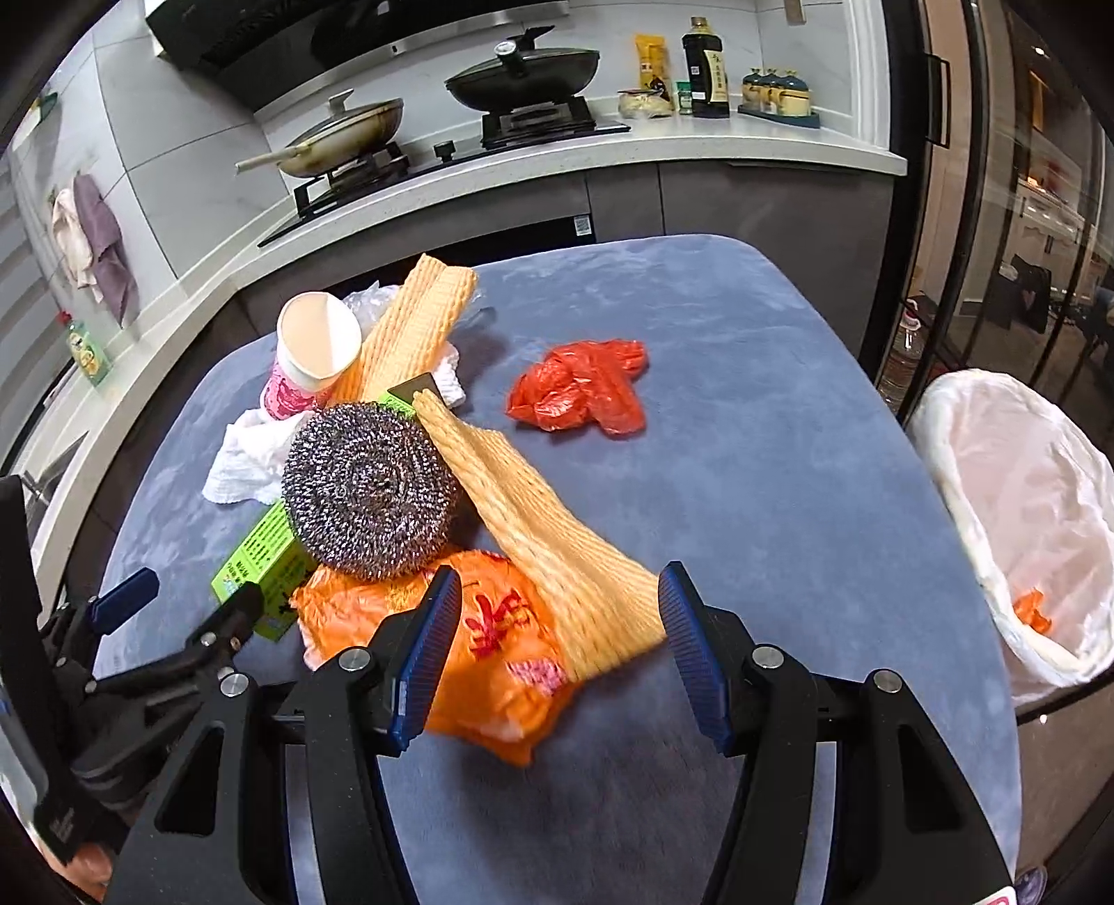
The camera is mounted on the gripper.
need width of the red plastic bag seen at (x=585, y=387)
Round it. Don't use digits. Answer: six centimetres
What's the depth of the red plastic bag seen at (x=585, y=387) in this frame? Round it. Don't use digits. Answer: twenty-two centimetres
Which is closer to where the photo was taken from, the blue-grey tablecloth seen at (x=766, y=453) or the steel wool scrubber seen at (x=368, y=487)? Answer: the steel wool scrubber
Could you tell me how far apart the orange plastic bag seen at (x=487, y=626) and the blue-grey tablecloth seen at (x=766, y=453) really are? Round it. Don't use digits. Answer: sixteen centimetres
